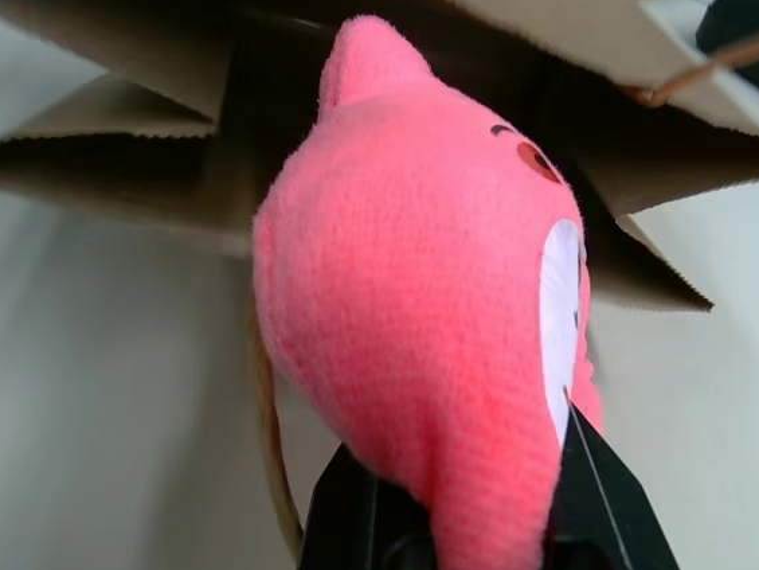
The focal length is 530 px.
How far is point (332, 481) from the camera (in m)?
0.063
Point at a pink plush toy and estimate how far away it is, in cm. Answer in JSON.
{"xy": [422, 276], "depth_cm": 5.5}
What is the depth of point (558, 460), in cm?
5.8
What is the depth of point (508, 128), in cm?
7.9
